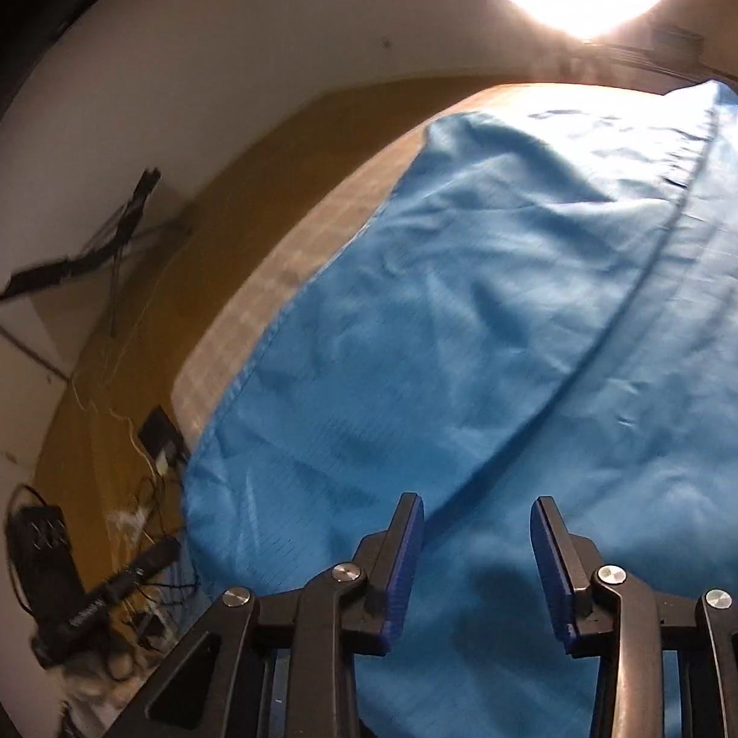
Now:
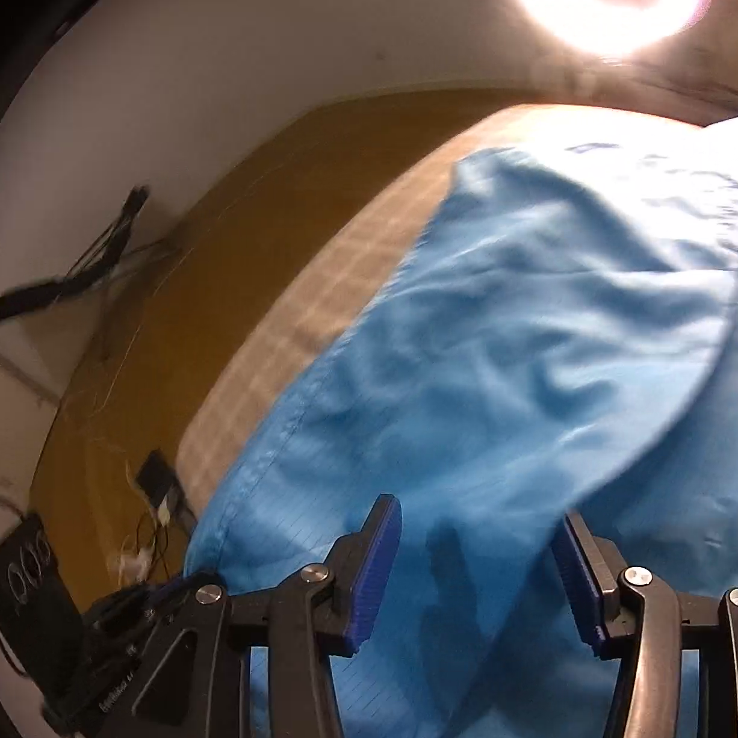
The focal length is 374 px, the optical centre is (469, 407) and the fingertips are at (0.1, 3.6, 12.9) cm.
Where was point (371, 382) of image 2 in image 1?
[333, 298]
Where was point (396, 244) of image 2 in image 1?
[372, 199]
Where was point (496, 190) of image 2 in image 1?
[461, 147]
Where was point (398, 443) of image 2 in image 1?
[355, 346]
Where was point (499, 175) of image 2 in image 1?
[465, 134]
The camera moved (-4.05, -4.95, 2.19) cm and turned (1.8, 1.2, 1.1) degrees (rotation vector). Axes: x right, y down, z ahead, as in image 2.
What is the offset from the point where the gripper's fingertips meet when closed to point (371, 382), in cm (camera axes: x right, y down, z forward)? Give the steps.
Match in image 1: (333, 298)
Lens distortion: too large to triangulate
Depth by eye ≈ 21.3 cm
Right of the camera = (x - centre x) × depth / focal length = (371 - 469) × 21.3 / 374 = -5.6 cm
Down from the camera = (y - centre y) × depth / focal length = (382 - 407) × 21.3 / 374 = -1.4 cm
From the fingertips = (right, down, depth) - fingertips = (-5.6, -1.4, 21.3) - (0.1, 3.6, 12.9) = (-5.7, -5.0, 8.4) cm
Between the fingers? no
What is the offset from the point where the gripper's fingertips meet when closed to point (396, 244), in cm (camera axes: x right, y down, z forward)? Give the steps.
Match in image 1: (372, 199)
Lens distortion: too large to triangulate
Depth by eye ≈ 29.1 cm
Right of the camera ≈ -6.2 cm
Down from the camera ≈ -13.8 cm
From the fingertips = (right, down, depth) - fingertips = (-6.2, -13.8, 29.1) - (0.1, 3.6, 12.9) = (-6.3, -17.4, 16.2) cm
Between the fingers? no
